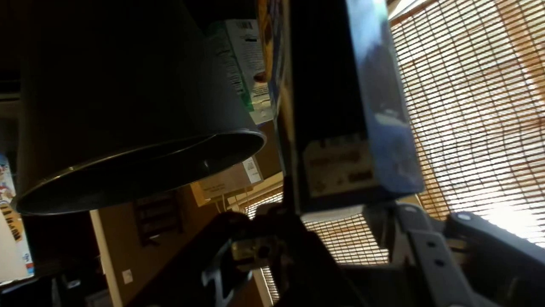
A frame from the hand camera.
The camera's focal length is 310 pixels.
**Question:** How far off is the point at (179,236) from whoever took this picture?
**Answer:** 292.1 centimeters

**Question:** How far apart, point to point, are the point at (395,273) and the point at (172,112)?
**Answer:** 23.5 centimeters

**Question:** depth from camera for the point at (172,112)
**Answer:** 27.8 centimeters

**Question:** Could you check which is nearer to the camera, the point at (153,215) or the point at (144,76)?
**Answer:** the point at (144,76)

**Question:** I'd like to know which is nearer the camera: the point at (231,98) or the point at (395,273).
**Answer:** the point at (395,273)

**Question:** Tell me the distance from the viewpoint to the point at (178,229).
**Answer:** 292.5 centimeters

